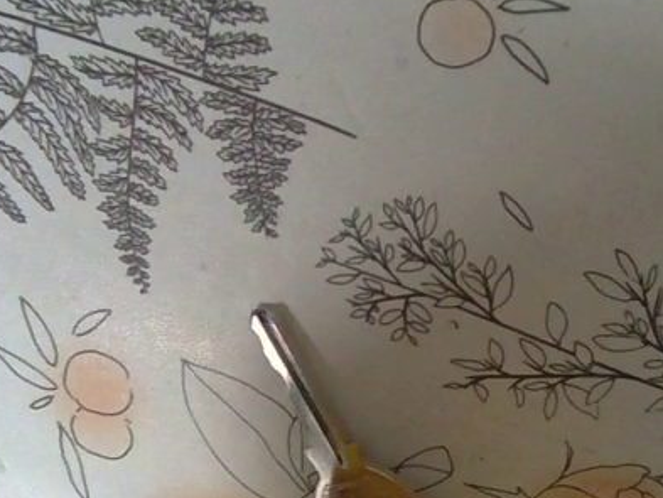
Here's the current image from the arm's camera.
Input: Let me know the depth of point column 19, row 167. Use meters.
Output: Maybe 0.088m.
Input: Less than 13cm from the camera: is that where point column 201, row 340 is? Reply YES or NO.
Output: YES
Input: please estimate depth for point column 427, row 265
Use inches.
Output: Maybe 3.2in.
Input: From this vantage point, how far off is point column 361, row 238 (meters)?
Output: It's roughly 0.082m from the lens.
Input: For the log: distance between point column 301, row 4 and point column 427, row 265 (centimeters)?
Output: Close to 3.4cm.
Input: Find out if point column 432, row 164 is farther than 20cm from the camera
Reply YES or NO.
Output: NO
